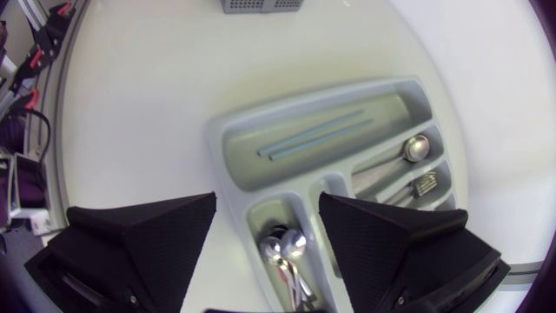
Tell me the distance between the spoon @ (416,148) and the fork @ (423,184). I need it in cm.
6.7cm
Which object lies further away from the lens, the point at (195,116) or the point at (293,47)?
the point at (293,47)
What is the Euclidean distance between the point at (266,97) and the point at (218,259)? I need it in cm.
20.6cm
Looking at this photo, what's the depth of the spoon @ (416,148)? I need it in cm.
27.0cm
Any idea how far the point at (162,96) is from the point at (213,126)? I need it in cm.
9.4cm
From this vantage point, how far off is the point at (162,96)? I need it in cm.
22.0cm
